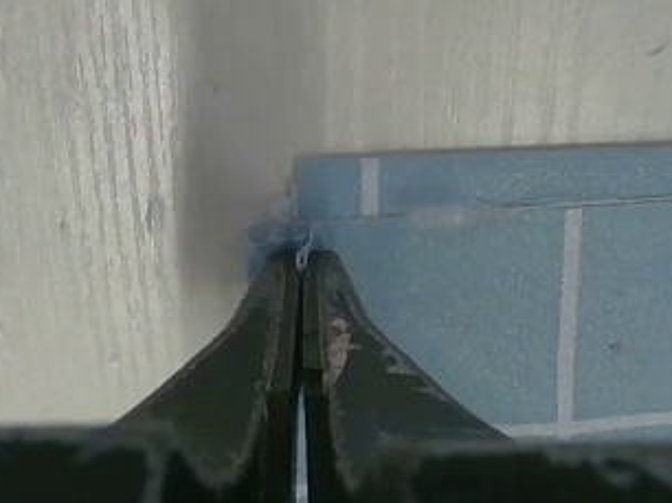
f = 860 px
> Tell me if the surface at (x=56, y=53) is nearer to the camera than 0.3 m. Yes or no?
Yes.
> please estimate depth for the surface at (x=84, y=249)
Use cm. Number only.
14.8
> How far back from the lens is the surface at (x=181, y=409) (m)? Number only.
0.084
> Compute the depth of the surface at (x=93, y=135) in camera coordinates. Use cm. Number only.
13.9
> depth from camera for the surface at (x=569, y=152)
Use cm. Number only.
14.3
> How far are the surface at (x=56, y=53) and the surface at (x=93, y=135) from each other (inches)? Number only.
0.6
